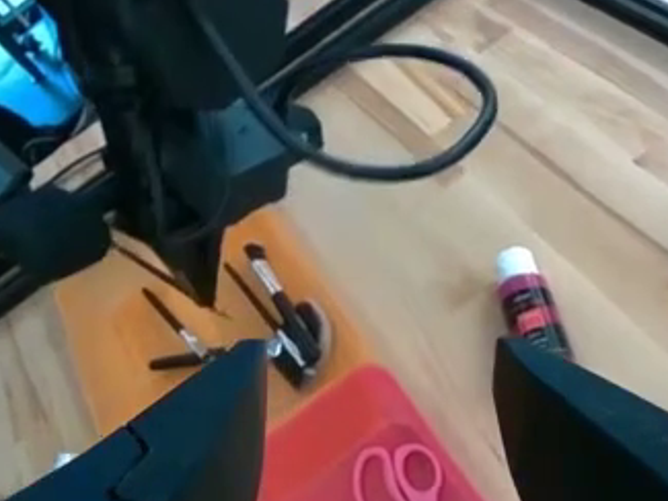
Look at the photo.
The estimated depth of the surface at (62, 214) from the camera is 31 cm.
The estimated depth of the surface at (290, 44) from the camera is 69 cm.
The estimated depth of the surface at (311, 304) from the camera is 51 cm.
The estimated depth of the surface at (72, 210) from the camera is 32 cm.
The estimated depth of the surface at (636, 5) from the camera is 55 cm.
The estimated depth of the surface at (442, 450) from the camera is 42 cm.
